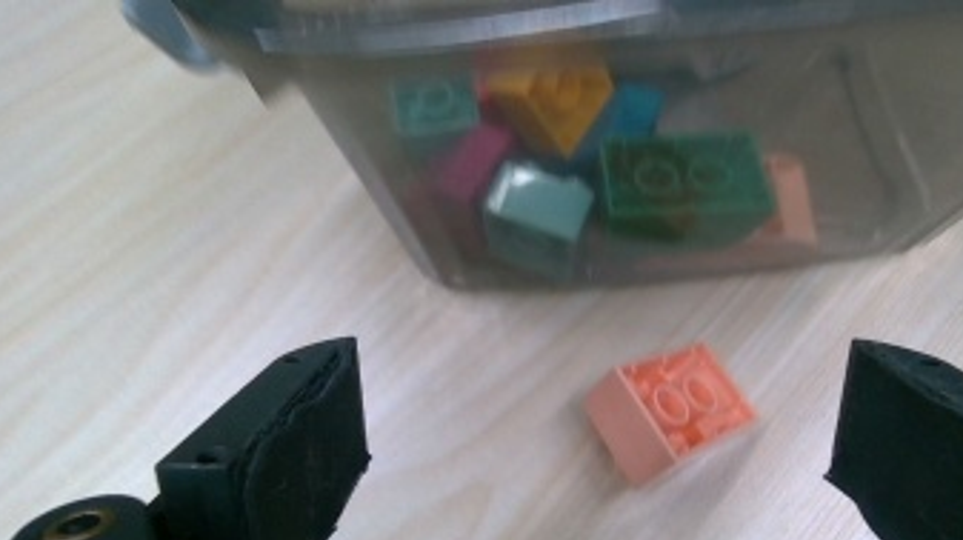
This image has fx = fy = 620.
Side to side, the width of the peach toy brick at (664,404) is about 3.1 centimeters.
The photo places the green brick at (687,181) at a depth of 15.8 centimeters.
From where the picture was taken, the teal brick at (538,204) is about 16.3 centimeters away.
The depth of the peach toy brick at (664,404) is 18.5 centimeters.
